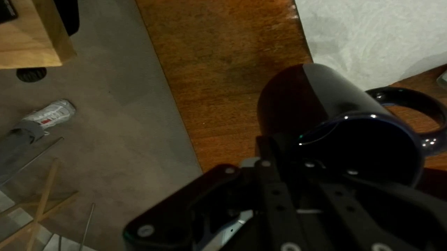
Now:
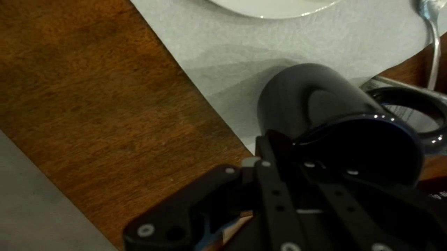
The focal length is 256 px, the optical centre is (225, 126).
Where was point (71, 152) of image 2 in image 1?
[184, 51]
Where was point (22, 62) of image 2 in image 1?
out of view
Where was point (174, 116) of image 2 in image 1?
[271, 43]
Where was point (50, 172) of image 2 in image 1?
[165, 63]
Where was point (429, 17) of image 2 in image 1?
out of view
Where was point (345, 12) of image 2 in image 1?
out of view
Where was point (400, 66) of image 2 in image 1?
out of view
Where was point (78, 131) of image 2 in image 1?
[194, 35]
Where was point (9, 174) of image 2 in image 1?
[94, 71]
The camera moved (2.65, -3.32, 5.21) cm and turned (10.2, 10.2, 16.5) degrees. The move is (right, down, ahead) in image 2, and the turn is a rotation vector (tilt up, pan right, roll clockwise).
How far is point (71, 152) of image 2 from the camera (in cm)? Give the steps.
Same point in image 1: (184, 51)
Lens distortion: small
With the camera's turn undone = (184, 51) rotated by (-10.2, -10.2, -16.5) degrees = (124, 117)
Disparity in x = 124 − 71 = 53 px
Pixels from centre = 124 − 225 = -101 px
Depth = (focal length × move right − pixels from centre × move ahead) / disparity = (256 × 2.65 − (-101) × 5.21) / 53 = (678.4 − (-526.21)) / 53 = 1204.61 / 53 = 22.7 cm
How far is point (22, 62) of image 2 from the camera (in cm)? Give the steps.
Same point in image 1: out of view, so can't triangulate
Estimated depth ≈ 19.4 cm
